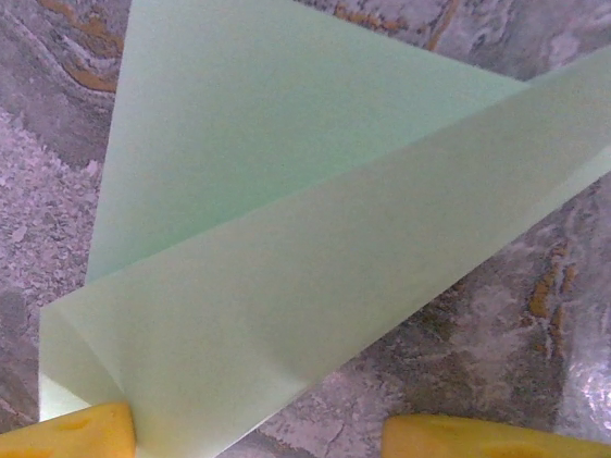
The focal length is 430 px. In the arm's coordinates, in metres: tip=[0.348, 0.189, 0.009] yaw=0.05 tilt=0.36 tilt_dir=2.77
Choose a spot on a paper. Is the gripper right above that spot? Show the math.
Paper: pixel (285, 270)
Spot straight below the gripper: (269, 420)
Offset right in the picture: about 0.003 m
Offset up in the picture: about 0.035 m
Picture right, in the arm's axes = (cos(yaw), sin(yaw)) = (cos(0.05), sin(0.05)) = (0.999, 0.050)
Picture up, in the arm's axes = (-sin(yaw), cos(yaw)) = (-0.050, 0.999)
Move = offset right * picture right + offset up * picture up = 0.003 * (0.999, 0.050) + 0.035 * (-0.050, 0.999) = (0.001, 0.035) m
New position = tip + move = (0.348, 0.189) + (0.001, 0.035) = (0.349, 0.224) m
Length of the move = sqrt(0.001^2 + 0.035^2) = 0.035 m
Lined up (within 0.02 m)? 0.035 >= 0.02, so no
